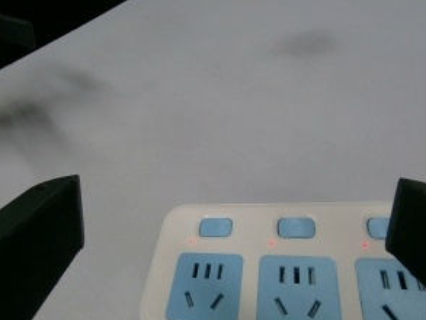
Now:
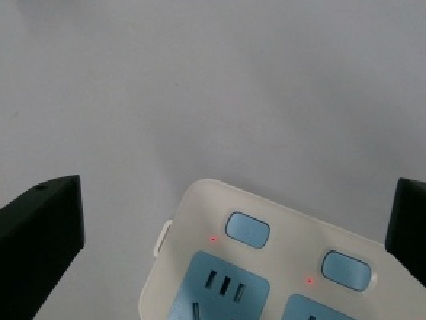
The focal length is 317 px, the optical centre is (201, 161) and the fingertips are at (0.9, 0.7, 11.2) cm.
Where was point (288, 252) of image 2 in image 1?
[249, 230]
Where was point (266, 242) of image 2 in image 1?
[232, 230]
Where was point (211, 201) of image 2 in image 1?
[185, 218]
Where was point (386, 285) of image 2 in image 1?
[328, 227]
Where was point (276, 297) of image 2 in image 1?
[250, 263]
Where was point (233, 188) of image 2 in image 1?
[198, 206]
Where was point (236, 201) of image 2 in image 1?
[202, 213]
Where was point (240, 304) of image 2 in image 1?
[223, 279]
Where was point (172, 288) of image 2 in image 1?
[166, 287]
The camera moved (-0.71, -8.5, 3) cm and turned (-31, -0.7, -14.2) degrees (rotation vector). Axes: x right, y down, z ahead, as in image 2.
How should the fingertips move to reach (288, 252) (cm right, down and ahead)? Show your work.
Match in image 1: (249, 230)
Lens distortion: small
Corrected for the turn = (249, 230) rotated by (31, 0.7, 14.2) degrees = (257, 66)
Parallax in y = 66 - 252 = -186 px
Pixels from centre = 66 - 161 = -95 px
Depth = (focal length * move down - pixels from centre * move ahead) / parallax = (317 * (-8.5) - (-95) * 3) / (-186) = (-2694.5 - (-285)) / (-186) = -2409.5 / (-186) = 13.0 cm
Right of the camera = (x - centre x) * depth / focal length = (288 - 201) * 13.0 / 317 = 3.6 cm
Down from the camera = (y - centre y) * depth / focal length = (252 - 161) * 13.0 / 317 = 3.7 cm
From the fingertips = (right, down, depth) - fingertips = (3.6, 3.7, 13.0) - (0.9, 0.7, 11.2) = (2.7, 3.0, 1.8) cm
Is that point where the fingertips would close? no
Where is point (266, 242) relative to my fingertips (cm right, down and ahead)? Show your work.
Match in image 1: (232, 230)
Lens distortion: small
Corrected for the turn = (232, 230) rotated by (31, 0.7, 14.2) degrees = (240, 62)
Parallax in y = 62 - 242 = -180 px
Pixels from centre = 62 - 161 = -99 px
Depth = (focal length * move down - pixels from centre * move ahead) / parallax = (317 * (-8.5) - (-99) * 3) / (-180) = (-2694.5 - (-297)) / (-180) = -2397.5 / (-180) = 13.3 cm
Right of the camera = (x - centre x) * depth / focal length = (266 - 201) * 13.3 / 317 = 2.7 cm
Down from the camera = (y - centre y) * depth / focal length = (242 - 161) * 13.3 / 317 = 3.4 cm
From the fingertips = (right, down, depth) - fingertips = (2.7, 3.4, 13.3) - (0.9, 0.7, 11.2) = (1.8, 2.7, 2.1) cm
Is that point where the fingertips would close? no
